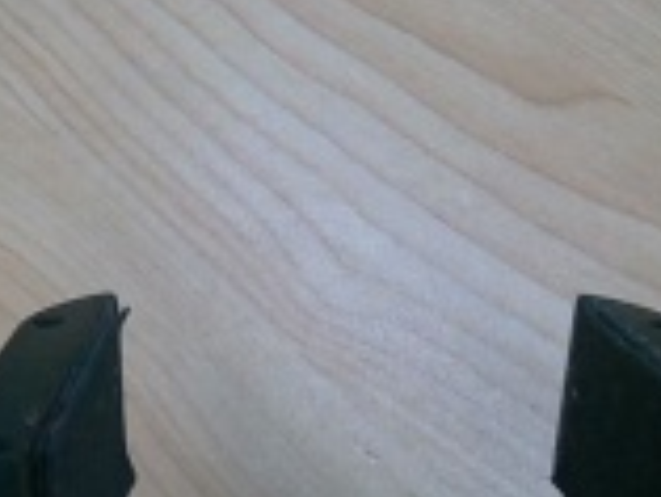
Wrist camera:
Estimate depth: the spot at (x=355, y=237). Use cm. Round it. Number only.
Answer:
17
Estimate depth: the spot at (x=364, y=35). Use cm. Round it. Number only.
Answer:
20
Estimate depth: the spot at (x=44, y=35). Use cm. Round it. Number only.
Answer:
19
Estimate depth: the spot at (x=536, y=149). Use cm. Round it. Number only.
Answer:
18
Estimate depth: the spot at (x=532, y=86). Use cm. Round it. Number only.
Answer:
19
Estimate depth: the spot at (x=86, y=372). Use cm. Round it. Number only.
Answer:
8
